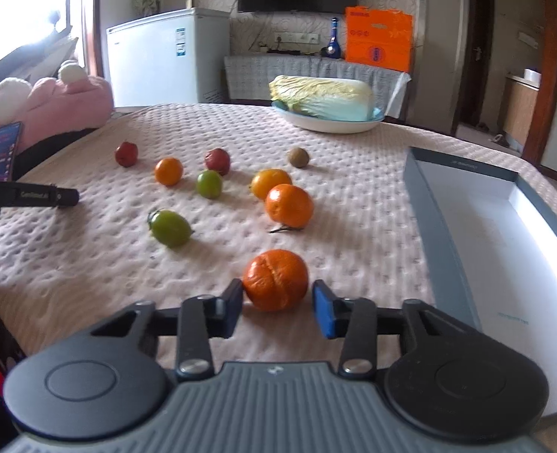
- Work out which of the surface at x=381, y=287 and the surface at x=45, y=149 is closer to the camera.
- the surface at x=381, y=287
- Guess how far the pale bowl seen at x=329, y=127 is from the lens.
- ~40.1 centimetres
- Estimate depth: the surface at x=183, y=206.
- ~25.6 centimetres
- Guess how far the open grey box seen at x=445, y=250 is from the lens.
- ~15.9 centimetres
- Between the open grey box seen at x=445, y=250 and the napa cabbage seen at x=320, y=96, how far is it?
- ~35.9 centimetres
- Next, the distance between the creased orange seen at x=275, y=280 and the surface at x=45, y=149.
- ~48.8 centimetres
